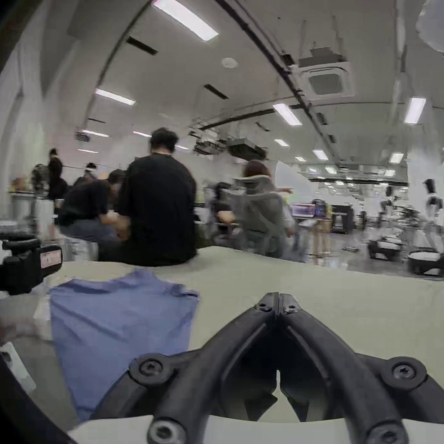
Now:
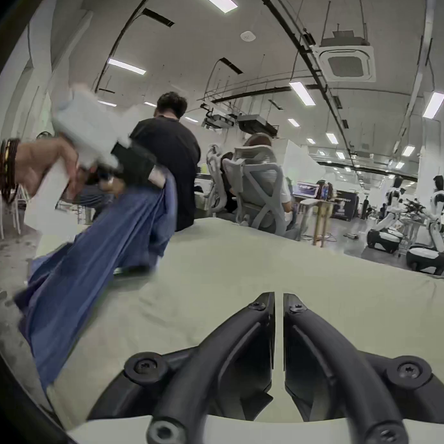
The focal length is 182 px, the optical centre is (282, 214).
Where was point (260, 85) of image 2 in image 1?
[245, 109]
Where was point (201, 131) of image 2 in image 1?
[192, 159]
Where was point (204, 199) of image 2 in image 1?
[203, 227]
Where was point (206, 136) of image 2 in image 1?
[198, 164]
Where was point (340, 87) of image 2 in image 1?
[323, 104]
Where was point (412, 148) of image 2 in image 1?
[399, 154]
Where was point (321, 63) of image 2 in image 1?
[302, 83]
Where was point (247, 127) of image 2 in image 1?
[237, 152]
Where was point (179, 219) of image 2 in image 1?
[182, 250]
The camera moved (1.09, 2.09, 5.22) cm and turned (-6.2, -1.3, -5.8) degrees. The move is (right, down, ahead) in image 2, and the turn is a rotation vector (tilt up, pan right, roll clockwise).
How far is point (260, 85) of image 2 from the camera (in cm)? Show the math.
In image 1: (245, 109)
Lens distortion: too large to triangulate
Depth ≈ 548.9 cm
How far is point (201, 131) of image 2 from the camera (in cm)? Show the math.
In image 1: (192, 159)
Lens distortion: too large to triangulate
Depth ≈ 642.1 cm
